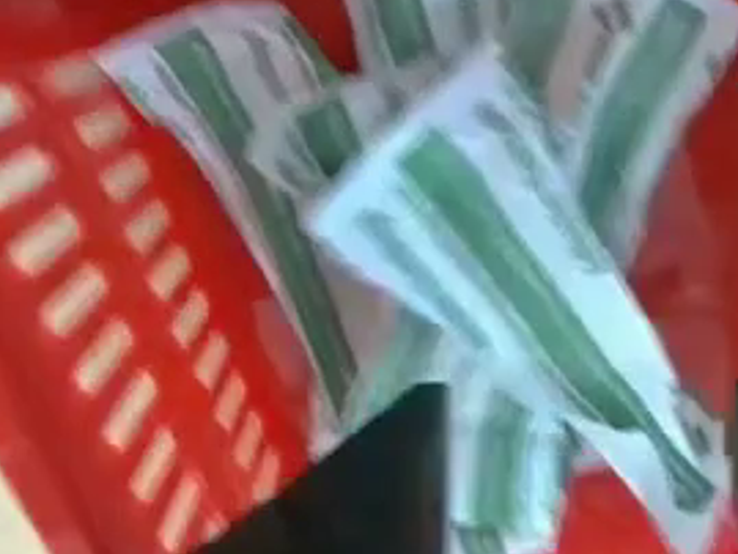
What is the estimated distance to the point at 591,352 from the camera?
0.389 feet

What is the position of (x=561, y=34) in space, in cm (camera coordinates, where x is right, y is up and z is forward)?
(2.6, 3.3, 11.8)

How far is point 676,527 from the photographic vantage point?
128 mm

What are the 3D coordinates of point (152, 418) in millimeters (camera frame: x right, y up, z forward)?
(-24, -16, 108)

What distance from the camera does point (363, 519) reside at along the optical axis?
0.07m

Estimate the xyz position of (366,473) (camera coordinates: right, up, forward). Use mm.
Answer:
(0, -17, 81)

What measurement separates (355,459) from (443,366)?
0.138 ft

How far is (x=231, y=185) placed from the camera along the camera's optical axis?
130 millimetres

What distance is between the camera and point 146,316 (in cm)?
11.3

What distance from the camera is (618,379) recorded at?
0.395ft

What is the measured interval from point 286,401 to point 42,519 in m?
0.06

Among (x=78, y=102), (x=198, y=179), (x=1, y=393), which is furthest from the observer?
(x=198, y=179)

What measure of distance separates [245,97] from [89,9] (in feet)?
0.07

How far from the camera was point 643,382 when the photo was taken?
121 millimetres

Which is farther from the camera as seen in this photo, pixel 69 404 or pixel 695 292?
pixel 695 292

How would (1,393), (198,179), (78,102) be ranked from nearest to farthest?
(1,393) → (78,102) → (198,179)

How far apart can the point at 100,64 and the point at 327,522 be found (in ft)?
0.24

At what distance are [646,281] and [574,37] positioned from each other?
4.6 centimetres

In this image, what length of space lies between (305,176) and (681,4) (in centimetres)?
5.6

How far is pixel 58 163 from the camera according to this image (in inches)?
4.07

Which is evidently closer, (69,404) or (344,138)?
(69,404)

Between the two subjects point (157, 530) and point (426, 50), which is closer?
point (157, 530)

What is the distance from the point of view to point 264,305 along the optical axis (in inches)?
5.48
